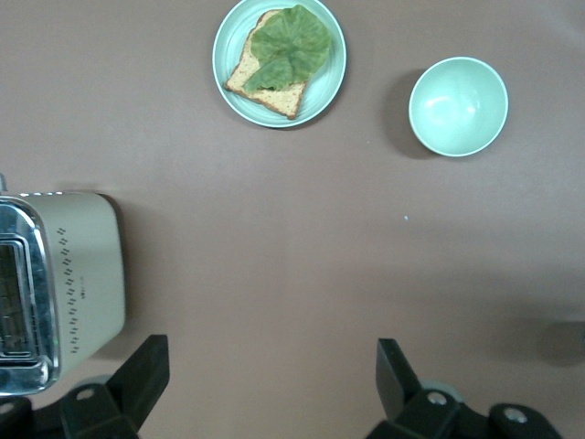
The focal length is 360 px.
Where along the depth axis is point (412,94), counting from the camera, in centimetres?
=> Roughly 49.7 cm.
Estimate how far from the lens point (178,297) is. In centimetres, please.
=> It's about 59.8 cm away.
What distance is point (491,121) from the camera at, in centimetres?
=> I'd say 51.6 cm.
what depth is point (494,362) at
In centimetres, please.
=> It's roughly 58.1 cm from the lens.
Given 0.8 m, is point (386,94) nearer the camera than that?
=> yes
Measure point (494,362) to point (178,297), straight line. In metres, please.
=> I'd say 0.538 m.
